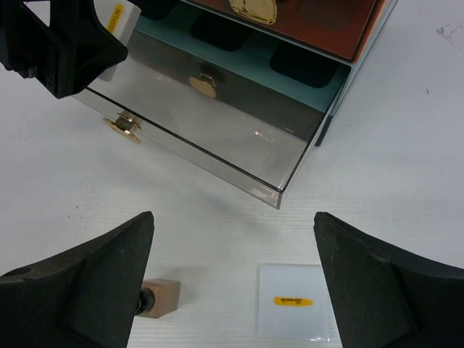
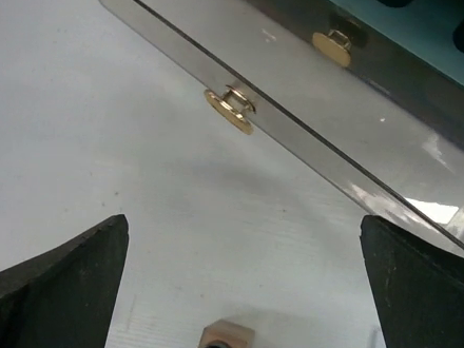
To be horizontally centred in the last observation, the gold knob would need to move left.
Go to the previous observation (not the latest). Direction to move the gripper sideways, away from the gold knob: right.
